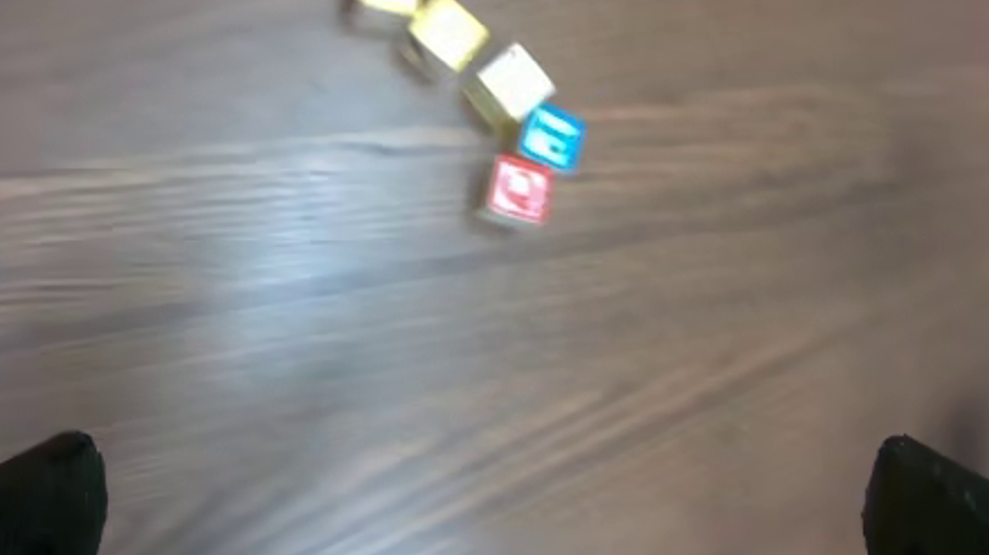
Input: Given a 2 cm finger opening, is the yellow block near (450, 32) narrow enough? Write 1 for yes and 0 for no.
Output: 0
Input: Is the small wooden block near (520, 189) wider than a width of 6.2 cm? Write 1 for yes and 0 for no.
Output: 0
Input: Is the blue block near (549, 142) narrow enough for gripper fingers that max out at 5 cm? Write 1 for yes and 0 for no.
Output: 1
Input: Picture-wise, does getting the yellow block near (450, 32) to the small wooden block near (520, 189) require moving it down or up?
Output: down
